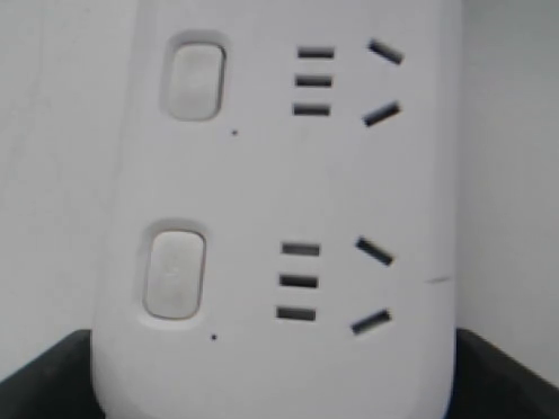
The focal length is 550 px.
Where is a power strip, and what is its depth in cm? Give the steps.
Location: (274, 318)
Opposite edges: (112, 225), (453, 232)
Size in the image = √((453 - 112)² + (232 - 225)²) = 341 px
Actual size ≈ 6.8 cm
Depth = focal length · actual size / size in the image = 550 · 6.8 / 341 = 11.0 cm
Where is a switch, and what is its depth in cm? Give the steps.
Location: (174, 282)
Opposite edges: (170, 317), (178, 231)
Size in the image = √((178 - 170)² + (317 - 231)²) = 86 px
Actual size ≈ 1.7 cm
Depth = focal length · actual size / size in the image = 550 · 1.7 / 86 = 10.9 cm
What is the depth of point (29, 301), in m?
0.143
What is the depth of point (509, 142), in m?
0.139
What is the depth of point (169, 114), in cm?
11.8
